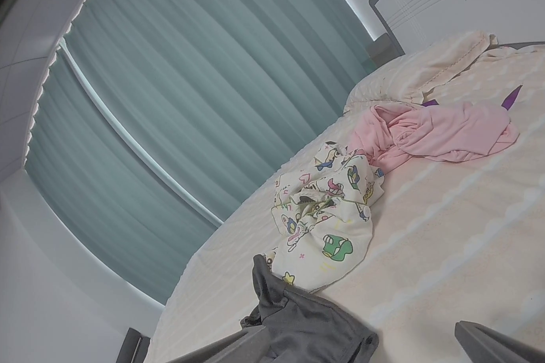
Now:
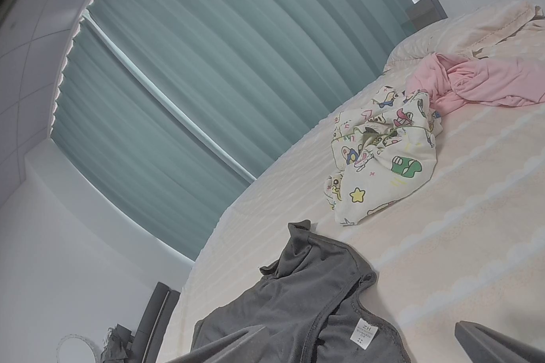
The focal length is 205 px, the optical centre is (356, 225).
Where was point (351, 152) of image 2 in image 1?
[290, 221]
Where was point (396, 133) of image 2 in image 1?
[332, 202]
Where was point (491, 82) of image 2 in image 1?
[435, 134]
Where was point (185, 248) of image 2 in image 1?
[155, 293]
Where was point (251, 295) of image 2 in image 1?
out of view
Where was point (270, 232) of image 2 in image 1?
[224, 296]
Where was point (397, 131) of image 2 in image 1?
[333, 200]
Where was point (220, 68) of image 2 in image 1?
[184, 110]
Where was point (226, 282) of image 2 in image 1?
[186, 344]
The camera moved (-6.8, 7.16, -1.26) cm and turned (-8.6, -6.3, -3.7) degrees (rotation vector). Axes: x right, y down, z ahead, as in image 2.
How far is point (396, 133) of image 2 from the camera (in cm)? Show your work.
Match in image 1: (332, 202)
Lens distortion: too large to triangulate
Depth by eye ≈ 32.0 cm
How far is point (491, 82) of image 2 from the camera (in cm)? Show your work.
Match in image 1: (435, 134)
Lens distortion: too large to triangulate
Depth by eye ≈ 27.4 cm
